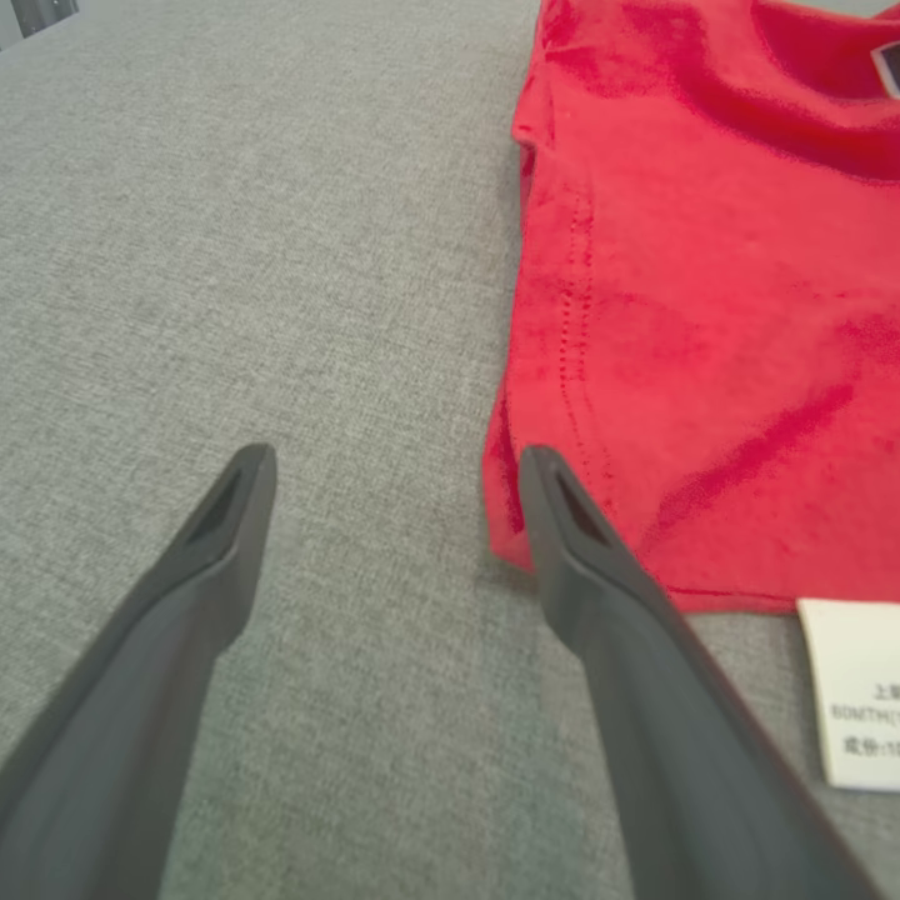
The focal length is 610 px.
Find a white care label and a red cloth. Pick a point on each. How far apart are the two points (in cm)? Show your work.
White care label: at (894, 735), depth ≈ 10.1 cm
Red cloth: at (844, 373), depth ≈ 13.9 cm
Gap in the image plane ≈ 6.9 cm
Depth gap = 13.9 − 10.1 = 3.8 cm
Total distance = √(gap in the image plane² + depth gap²) = √(6.9² + 3.8²) = 7.9 cm
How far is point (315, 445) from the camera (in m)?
0.136
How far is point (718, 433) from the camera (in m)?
0.128
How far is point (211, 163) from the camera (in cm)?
19.8
